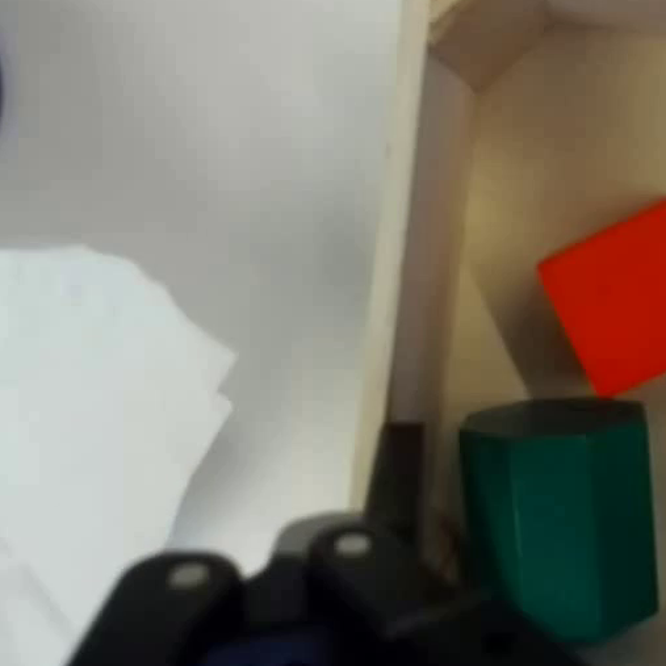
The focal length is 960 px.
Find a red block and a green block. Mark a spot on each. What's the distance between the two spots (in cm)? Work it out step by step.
Red block: pixel (632, 284), depth ≈ 19.3 cm
Green block: pixel (556, 461), depth ≈ 18.2 cm
Difference in the image plane ≈ 3.8 cm
Depth difference = 19.3 - 18.2 = 1.1 cm
Total distance = √(difference in the image plane² + depth difference²) = √(3.8² + 1.1²) = 4.0 cm
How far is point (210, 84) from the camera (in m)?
0.232
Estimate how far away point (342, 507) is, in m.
0.240
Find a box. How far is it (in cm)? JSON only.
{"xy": [632, 71], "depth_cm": 21.2}
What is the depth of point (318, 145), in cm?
23.0
